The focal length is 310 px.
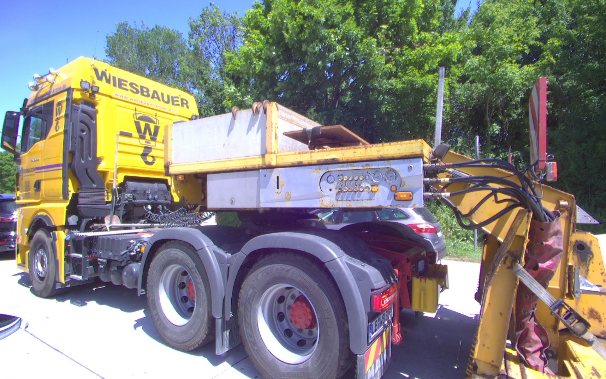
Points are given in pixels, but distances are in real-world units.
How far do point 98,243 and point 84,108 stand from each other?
197 cm

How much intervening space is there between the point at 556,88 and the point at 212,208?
3.07 metres

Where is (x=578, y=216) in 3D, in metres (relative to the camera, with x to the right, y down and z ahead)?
(1.73, 0.13, 1.95)

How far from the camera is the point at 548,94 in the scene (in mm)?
1592

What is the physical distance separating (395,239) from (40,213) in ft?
17.7

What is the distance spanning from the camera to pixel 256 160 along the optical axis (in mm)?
2455

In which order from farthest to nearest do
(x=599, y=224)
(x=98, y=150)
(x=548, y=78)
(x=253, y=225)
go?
1. (x=98, y=150)
2. (x=253, y=225)
3. (x=599, y=224)
4. (x=548, y=78)

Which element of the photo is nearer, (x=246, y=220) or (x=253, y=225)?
(x=246, y=220)

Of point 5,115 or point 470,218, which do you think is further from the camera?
point 5,115

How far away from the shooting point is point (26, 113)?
5457 millimetres

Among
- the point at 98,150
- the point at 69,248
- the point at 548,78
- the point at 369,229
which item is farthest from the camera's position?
the point at 98,150

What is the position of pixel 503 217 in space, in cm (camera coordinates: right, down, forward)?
(138, 15, 213)

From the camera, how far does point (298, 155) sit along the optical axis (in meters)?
2.27

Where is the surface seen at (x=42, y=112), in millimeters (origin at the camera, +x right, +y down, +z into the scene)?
(-4602, -1398, 5471)

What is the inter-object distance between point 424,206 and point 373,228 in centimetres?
193

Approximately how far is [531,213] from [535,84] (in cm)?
66

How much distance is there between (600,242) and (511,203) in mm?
788

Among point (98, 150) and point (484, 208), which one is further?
point (98, 150)

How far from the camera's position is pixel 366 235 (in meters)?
3.73

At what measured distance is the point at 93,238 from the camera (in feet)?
14.3

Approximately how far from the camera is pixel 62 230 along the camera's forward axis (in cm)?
458

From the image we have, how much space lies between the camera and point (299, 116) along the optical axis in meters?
2.60

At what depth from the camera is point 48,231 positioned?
477 centimetres
